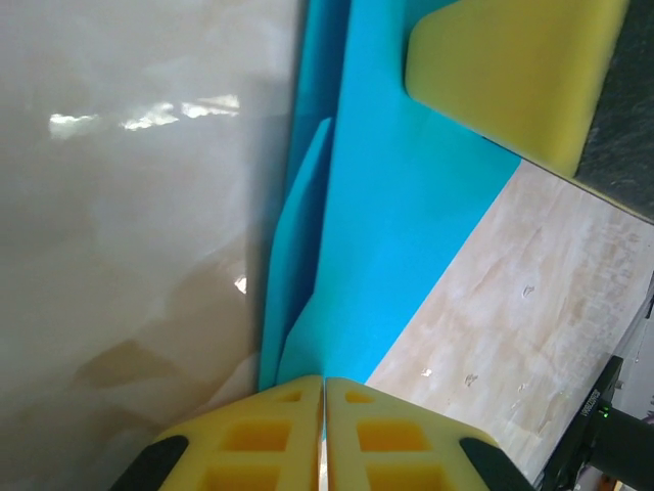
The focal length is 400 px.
| claw tip to the paper near (388, 205) distance | 2 inches. |
